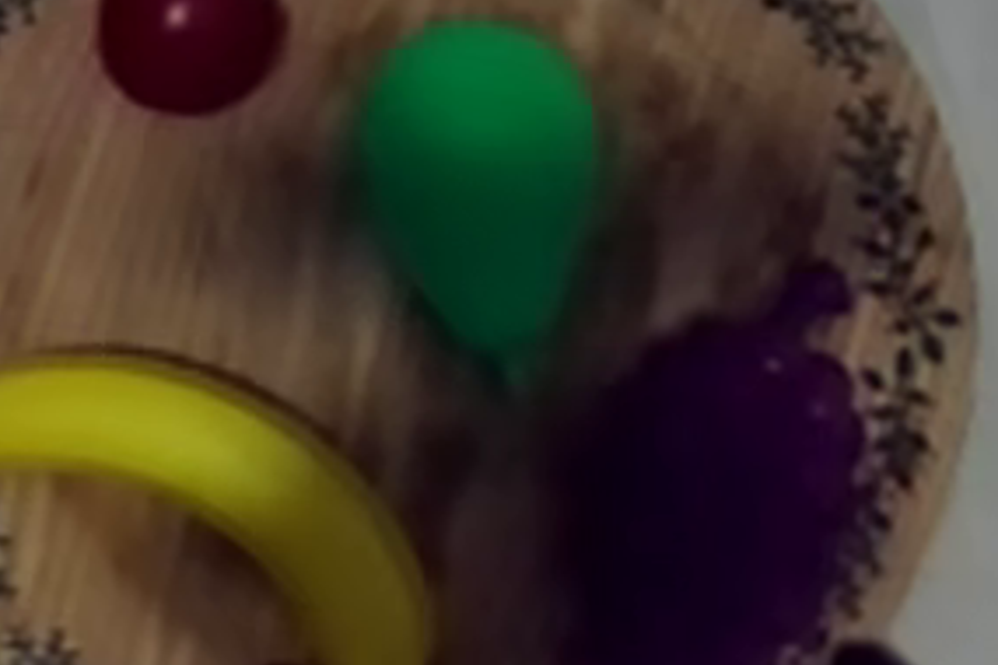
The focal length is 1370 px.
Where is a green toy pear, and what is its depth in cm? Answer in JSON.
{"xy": [477, 169], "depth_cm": 31.8}
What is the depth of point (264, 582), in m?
0.34
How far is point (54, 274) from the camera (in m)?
0.33
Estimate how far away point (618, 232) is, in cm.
36.5
